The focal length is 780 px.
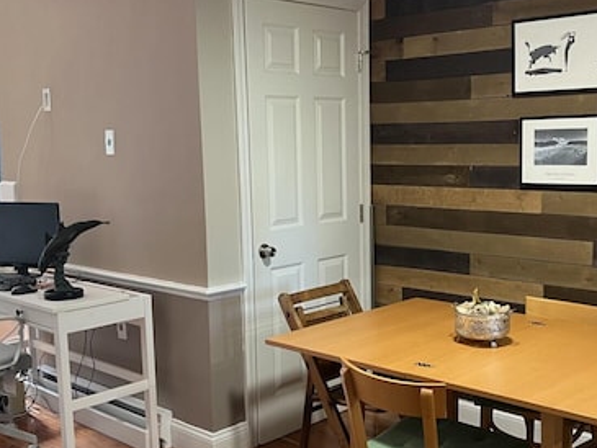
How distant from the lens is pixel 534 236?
347cm

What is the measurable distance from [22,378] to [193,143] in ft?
5.91

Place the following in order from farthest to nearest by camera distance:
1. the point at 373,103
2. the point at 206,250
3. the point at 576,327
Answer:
the point at 373,103, the point at 206,250, the point at 576,327

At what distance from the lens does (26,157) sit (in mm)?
4423

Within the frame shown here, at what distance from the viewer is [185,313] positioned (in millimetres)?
3548

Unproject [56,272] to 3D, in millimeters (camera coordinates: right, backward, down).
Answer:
(-1100, -3556, 221)

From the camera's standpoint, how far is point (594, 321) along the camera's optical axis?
298 cm

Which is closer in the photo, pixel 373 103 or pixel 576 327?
pixel 576 327

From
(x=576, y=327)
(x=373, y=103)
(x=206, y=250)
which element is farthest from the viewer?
(x=373, y=103)

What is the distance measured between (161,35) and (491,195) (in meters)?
1.66

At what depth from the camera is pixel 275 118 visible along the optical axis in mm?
3663

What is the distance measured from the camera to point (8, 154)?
180 inches

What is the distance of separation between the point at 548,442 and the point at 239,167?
1.88 m

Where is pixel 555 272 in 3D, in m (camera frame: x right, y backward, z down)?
(1.13, -3.41, 0.21)

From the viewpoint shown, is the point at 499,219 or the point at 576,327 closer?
the point at 576,327

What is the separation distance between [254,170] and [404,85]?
93cm

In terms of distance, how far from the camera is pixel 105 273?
13.0 ft

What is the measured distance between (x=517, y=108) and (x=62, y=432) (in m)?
2.43

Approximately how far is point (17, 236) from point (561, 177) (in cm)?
260

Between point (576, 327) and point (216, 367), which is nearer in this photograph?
point (576, 327)

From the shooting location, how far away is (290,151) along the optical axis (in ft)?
12.2

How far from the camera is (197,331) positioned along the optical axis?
3.51 metres

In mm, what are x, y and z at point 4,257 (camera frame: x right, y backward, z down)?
(-1474, -3924, 169)
